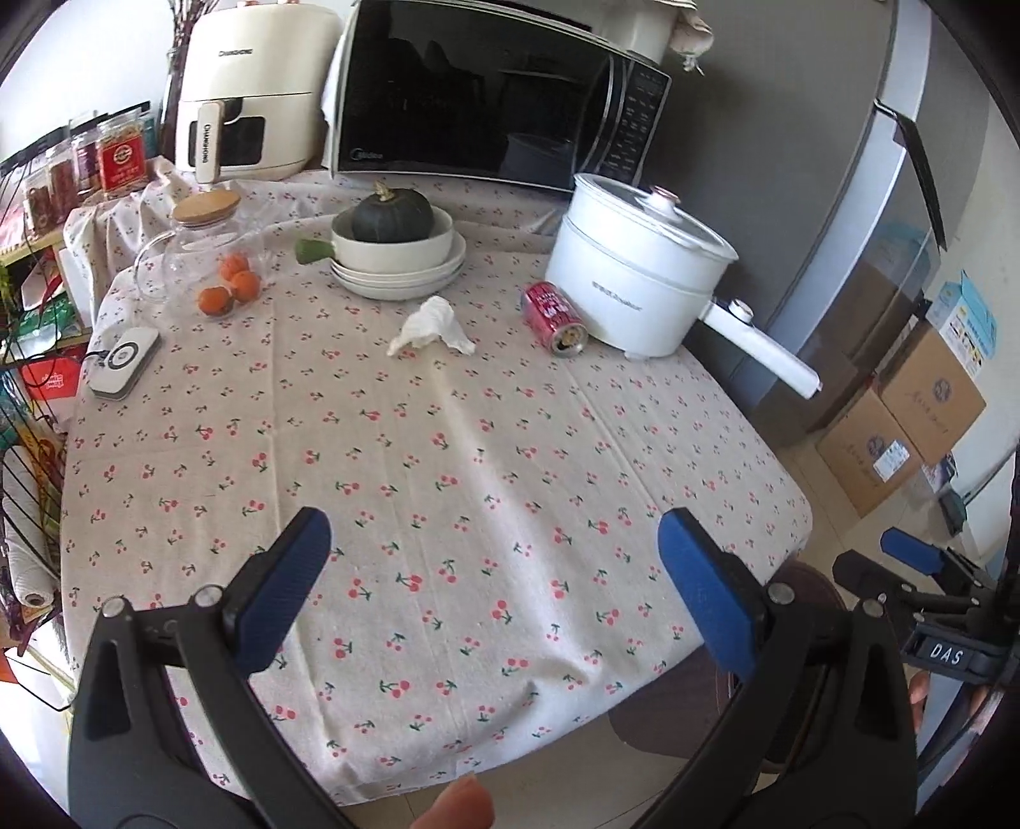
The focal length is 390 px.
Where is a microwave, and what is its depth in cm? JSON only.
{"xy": [498, 96], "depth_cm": 38.8}
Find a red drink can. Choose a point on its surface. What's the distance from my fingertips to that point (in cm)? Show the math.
Where the fingertips would meet: pixel (492, 503), depth ~ 13.1 cm
Red drink can: pixel (555, 316), depth ~ 41.3 cm
Forward = object depth - fingertip depth = 41.3 - 13.1 = 28.2 cm
Right of the fingertips ~ 6.7 cm
Down from the fingertips ~ -12.6 cm
Distance = sqrt(forward**2 + right**2 + down**2) = sqrt(28.2**2 + 6.7**2 + (-12.6)**2) = 31.6 cm
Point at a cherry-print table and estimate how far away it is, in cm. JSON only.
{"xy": [447, 460], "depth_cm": 31.6}
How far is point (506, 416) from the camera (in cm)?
34.9
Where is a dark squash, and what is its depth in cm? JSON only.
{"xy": [391, 218], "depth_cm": 39.4}
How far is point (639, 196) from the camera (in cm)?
46.2
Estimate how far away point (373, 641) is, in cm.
20.4
